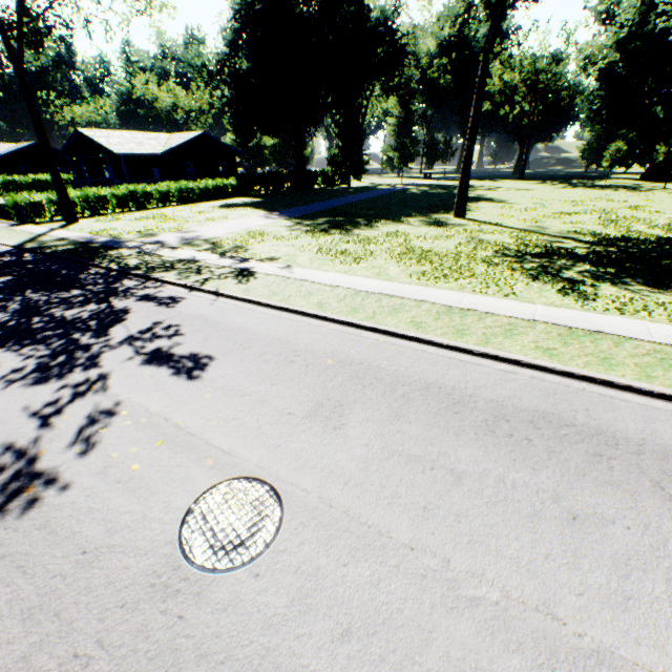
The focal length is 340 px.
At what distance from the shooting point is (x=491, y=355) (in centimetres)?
676

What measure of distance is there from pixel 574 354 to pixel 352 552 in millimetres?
5882

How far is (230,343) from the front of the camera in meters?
7.51

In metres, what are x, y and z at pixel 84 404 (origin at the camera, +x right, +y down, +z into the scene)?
(-4.26, 1.16, 5.69)

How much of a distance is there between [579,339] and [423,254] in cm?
795

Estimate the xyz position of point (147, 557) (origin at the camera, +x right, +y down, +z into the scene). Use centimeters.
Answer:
(-195, 228, 347)

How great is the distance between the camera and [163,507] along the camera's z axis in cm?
396

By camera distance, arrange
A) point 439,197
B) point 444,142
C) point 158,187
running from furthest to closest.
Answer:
point 444,142 > point 439,197 > point 158,187

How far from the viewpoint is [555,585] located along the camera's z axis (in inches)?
125

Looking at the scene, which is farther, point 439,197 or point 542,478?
point 439,197

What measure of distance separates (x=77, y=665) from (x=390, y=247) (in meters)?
15.1

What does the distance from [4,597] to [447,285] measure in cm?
1090

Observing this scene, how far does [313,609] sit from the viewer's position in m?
3.04

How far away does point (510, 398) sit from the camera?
5660mm

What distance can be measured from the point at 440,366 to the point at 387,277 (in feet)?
18.3

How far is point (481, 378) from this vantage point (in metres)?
6.19

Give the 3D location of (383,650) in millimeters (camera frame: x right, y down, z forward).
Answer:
(395, 2599, 2777)

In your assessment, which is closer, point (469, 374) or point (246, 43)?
point (469, 374)

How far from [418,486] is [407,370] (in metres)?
2.63

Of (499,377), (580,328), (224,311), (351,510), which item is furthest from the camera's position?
(224,311)

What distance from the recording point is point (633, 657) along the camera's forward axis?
271cm

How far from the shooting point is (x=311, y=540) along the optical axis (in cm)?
359
